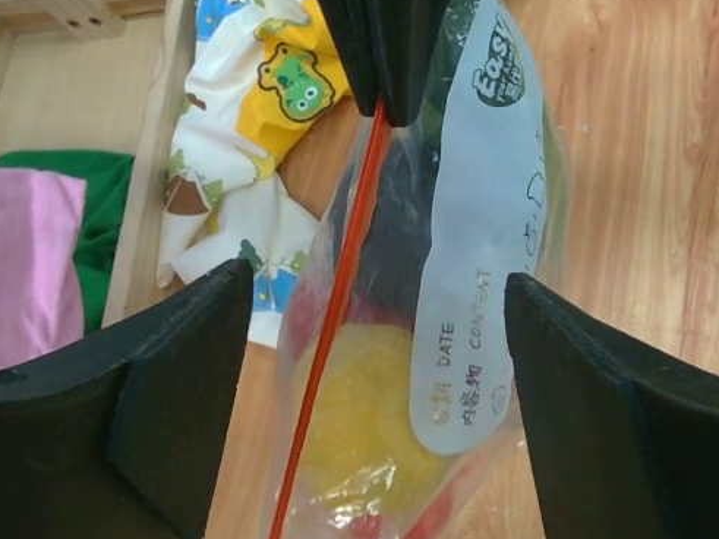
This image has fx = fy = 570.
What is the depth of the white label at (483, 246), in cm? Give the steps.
Physical size ≈ 13.4 cm
Edges: (454, 453), (515, 23)
Size in pixels = sqrt((515 - 454)^2 + (453 - 23)^2) = 434 px
Distance = focal length * physical size / size in pixels = 570 * 13.4 / 434 = 17.6 cm
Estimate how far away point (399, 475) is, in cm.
16.1
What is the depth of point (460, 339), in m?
0.166
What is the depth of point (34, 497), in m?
0.060
